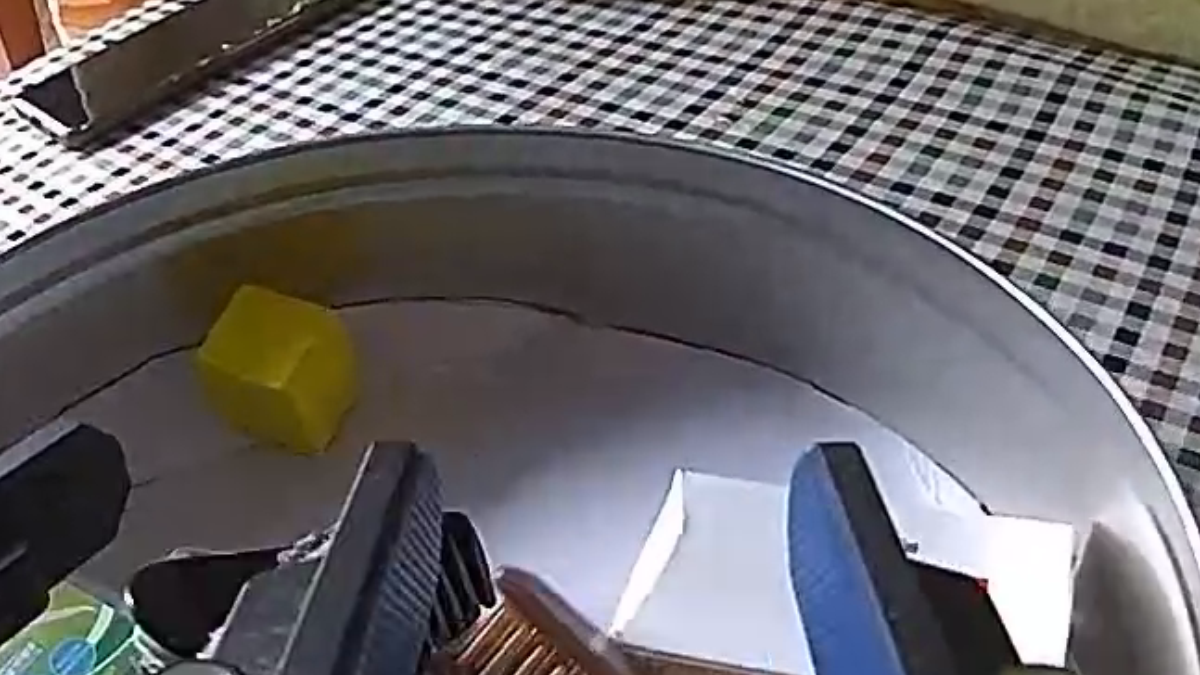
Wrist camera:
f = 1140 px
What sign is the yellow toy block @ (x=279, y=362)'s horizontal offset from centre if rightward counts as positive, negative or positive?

Negative.

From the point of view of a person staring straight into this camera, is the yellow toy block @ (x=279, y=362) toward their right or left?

Right.

